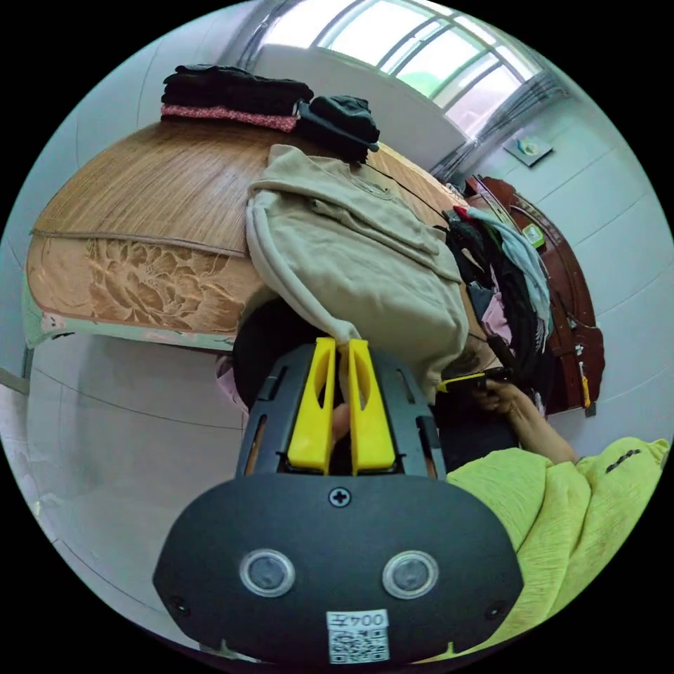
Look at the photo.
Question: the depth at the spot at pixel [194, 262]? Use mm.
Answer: Somewhere near 261 mm.

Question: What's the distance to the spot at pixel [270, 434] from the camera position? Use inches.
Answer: I'd say 2.7 in.

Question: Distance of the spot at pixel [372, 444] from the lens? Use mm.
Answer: Its depth is about 67 mm.

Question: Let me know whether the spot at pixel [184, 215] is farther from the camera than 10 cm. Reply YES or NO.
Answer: YES

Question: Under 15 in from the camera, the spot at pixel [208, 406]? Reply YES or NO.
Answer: NO

